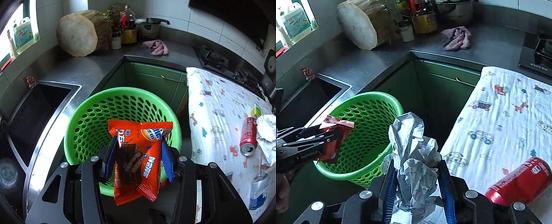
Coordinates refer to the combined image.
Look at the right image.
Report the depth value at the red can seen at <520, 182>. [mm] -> Looks like 172mm.
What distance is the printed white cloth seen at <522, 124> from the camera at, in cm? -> It's about 29.7cm away.
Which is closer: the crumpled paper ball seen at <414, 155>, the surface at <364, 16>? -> Looks like the crumpled paper ball seen at <414, 155>.
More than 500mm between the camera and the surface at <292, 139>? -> nope
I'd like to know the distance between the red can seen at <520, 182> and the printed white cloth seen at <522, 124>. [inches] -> ~6.7in
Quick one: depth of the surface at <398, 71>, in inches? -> It's roughly 26.0in from the lens.
